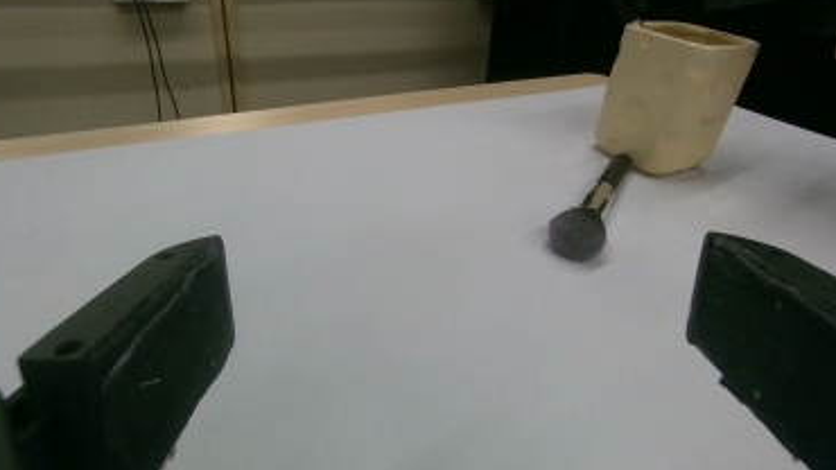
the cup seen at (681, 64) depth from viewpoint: 14.2 inches
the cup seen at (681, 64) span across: 3.8 inches
